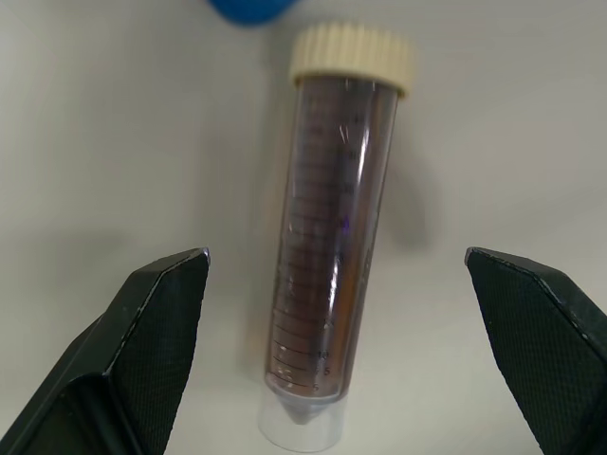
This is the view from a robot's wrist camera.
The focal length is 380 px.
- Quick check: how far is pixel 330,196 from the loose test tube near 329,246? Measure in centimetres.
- 1.4 centimetres
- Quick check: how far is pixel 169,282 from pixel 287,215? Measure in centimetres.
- 4.4 centimetres
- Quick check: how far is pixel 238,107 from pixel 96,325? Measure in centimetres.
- 8.1 centimetres
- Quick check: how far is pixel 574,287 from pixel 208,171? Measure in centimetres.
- 10.3 centimetres
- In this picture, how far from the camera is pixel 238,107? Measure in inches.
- Estimated at 4.8 inches.
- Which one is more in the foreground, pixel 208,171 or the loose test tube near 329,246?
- The loose test tube near 329,246 is closer to the camera.
